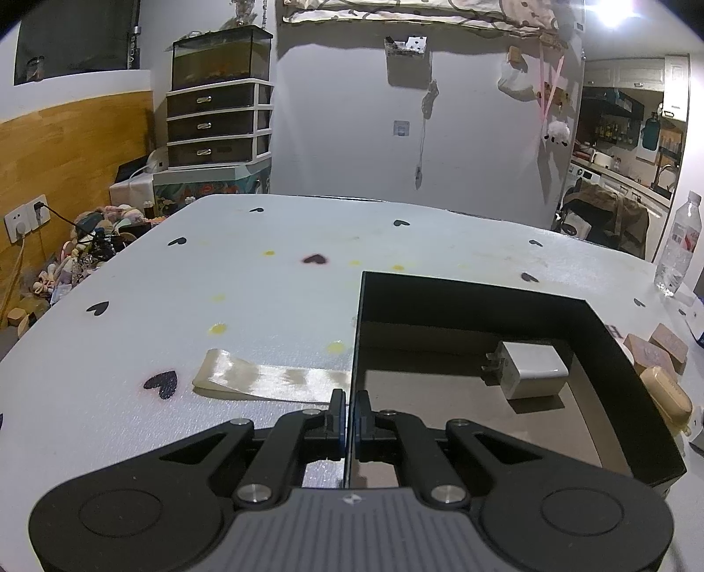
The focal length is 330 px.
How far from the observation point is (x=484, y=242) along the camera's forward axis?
1.636 feet

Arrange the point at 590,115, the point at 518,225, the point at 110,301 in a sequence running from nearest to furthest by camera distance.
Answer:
the point at 110,301 → the point at 518,225 → the point at 590,115

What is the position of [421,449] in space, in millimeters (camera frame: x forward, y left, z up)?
(77, -18, -32)

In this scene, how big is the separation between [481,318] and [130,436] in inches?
11.00

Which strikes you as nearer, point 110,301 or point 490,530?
point 490,530

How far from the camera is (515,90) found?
848 mm

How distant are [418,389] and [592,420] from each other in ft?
0.49

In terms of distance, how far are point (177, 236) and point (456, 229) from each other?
1.518 ft

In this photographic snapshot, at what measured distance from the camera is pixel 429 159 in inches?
42.25

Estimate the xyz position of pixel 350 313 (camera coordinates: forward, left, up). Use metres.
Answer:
(0.316, 0.001, 0.007)

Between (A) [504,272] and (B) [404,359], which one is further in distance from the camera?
(A) [504,272]

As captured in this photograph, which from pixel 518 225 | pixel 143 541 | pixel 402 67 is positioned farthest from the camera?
pixel 402 67

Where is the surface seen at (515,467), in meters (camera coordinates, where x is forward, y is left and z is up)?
(0.061, -0.036, -0.032)

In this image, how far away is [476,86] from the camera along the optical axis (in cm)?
87.2

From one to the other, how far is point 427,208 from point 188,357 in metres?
0.53

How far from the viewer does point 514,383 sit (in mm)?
226

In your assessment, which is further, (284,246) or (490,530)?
(284,246)

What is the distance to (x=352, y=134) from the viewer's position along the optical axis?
3.459 ft

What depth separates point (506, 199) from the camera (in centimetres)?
109.9

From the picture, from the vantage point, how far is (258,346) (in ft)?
0.88

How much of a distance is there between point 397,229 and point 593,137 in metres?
3.53

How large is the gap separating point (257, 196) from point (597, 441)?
673 mm

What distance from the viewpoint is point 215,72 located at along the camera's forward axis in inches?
30.37
